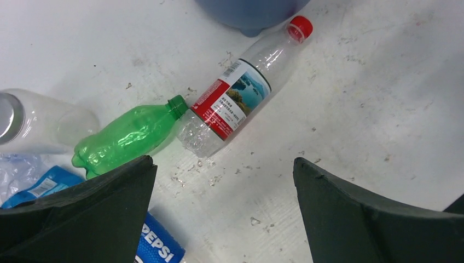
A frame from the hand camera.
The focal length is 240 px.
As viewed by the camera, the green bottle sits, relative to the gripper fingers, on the left.
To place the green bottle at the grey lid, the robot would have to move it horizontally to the left in the image.
